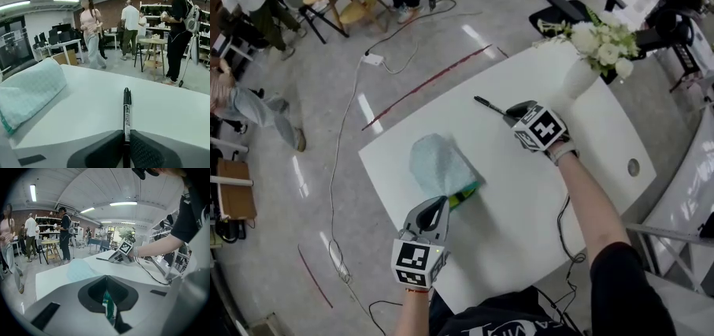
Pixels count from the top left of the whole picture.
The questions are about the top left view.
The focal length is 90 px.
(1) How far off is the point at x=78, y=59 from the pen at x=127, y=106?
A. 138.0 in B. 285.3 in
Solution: A
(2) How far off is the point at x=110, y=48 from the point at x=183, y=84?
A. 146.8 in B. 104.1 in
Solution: A
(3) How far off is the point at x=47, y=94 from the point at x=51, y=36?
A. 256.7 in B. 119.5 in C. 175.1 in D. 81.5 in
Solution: B
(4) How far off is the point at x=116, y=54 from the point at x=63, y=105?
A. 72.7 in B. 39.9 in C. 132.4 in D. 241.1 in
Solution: C
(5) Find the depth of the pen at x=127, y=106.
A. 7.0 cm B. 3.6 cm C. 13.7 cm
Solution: C
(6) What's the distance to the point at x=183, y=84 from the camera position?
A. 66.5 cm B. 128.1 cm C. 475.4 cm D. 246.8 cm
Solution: B
